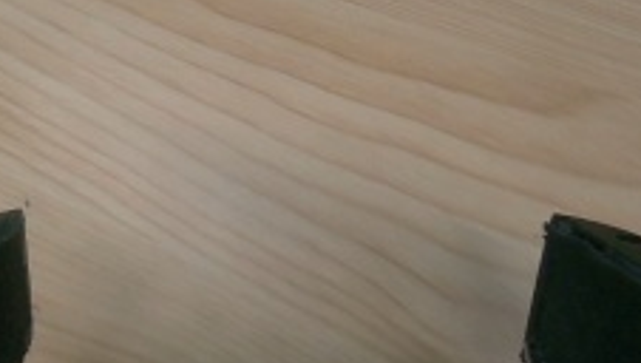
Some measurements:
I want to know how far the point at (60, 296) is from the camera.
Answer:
125 millimeters, roughly.
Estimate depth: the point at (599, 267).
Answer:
Its depth is about 85 millimeters.
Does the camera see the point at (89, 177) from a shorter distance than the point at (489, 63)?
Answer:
Yes
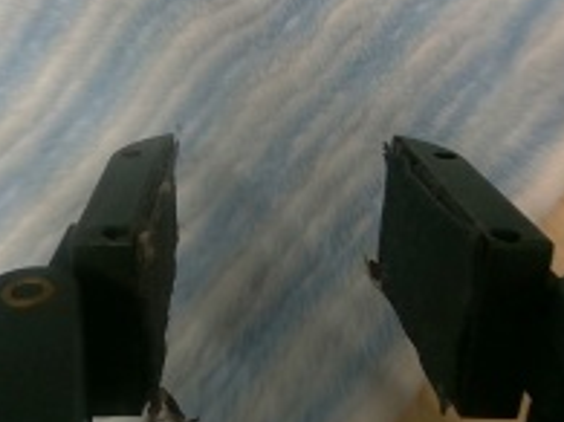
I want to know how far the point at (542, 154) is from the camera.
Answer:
134 millimeters, roughly.
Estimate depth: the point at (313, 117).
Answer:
Its depth is about 112 millimeters.
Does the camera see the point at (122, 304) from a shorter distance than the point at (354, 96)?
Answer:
Yes
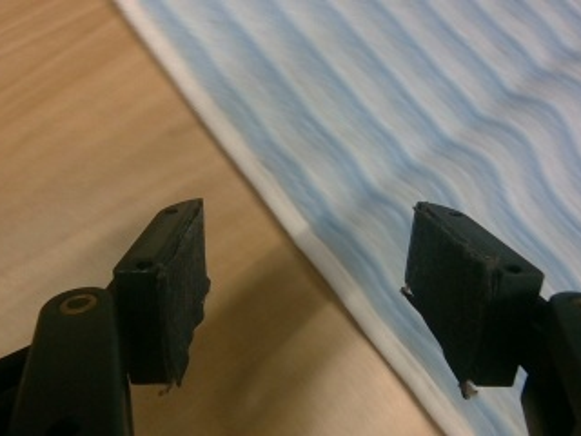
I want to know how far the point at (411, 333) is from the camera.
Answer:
137 millimeters, roughly.
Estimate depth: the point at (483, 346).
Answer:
Its depth is about 76 millimeters.
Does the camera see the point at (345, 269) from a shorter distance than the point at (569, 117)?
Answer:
Yes
